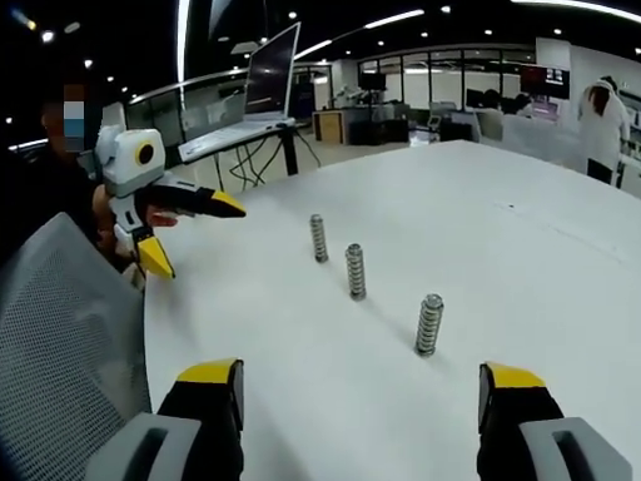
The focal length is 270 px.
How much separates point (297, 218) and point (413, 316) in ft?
0.90

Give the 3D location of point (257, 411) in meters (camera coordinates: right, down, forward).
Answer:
(-0.051, 0.125, 0.163)

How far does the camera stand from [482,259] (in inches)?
10.86

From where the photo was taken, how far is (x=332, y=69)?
539.1 cm

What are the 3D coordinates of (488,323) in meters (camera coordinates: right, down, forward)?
(0.150, 0.075, 0.195)

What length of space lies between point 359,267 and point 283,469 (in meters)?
0.18

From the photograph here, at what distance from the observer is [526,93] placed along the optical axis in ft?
7.12

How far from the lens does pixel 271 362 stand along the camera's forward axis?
203mm

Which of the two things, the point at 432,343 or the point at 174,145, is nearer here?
the point at 432,343

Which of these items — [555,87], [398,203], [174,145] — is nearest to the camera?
[398,203]

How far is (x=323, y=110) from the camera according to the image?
15.969 feet

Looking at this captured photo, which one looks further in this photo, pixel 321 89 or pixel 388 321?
pixel 321 89

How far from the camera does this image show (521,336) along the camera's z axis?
17.2 cm

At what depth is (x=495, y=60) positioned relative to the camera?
3.47 m

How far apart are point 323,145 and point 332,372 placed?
5.13 metres

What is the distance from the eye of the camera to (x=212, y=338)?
0.768 ft

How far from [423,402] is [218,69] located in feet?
21.72

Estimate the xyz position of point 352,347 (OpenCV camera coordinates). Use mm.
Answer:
(25, 89, 206)

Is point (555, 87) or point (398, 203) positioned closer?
point (398, 203)

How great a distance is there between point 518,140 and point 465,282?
3.846 ft

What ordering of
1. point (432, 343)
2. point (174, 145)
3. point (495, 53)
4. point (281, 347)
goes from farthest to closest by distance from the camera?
point (174, 145), point (495, 53), point (281, 347), point (432, 343)

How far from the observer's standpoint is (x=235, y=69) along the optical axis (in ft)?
16.19

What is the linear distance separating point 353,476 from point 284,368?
0.10m
